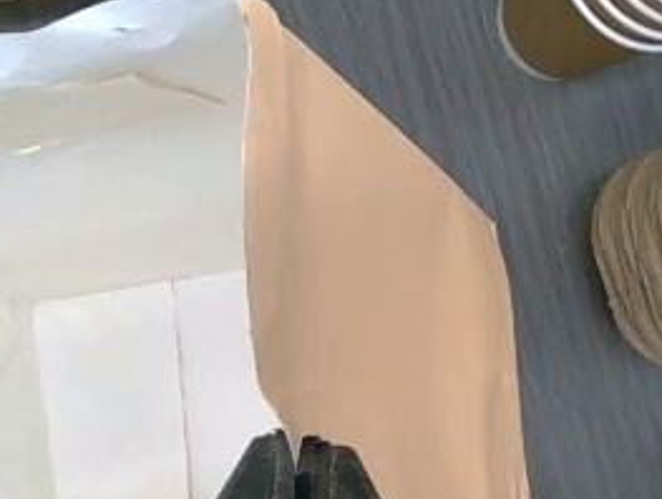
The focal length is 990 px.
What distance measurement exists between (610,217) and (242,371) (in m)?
0.189

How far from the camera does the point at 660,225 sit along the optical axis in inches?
16.74

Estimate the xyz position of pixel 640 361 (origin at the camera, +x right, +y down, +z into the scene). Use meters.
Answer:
(0.165, 0.060, 0.522)

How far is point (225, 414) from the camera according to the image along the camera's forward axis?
0.409 metres

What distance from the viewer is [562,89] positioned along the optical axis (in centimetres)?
53.2

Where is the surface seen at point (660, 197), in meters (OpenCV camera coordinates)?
(0.141, -0.021, 0.426)

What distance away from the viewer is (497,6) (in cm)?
52.9

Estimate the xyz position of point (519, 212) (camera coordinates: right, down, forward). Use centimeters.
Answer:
(9.8, -1.8, 51.5)

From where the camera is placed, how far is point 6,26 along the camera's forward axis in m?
0.458

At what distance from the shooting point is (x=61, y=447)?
40.4cm

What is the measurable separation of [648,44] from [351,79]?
0.142 meters

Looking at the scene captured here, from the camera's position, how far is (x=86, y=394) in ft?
1.327

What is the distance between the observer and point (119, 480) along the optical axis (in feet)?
1.329

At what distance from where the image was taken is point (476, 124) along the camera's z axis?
1.692 ft
